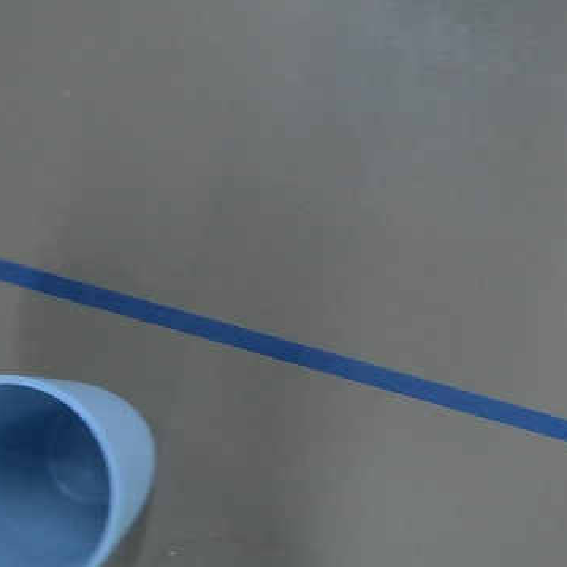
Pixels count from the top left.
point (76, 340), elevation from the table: 0.00 m.
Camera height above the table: 0.35 m.
